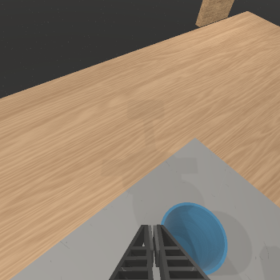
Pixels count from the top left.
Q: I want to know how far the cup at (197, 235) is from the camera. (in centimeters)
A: 28.6 cm
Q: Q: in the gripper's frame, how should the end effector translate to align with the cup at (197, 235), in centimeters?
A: right 7.0 cm, down 12.8 cm
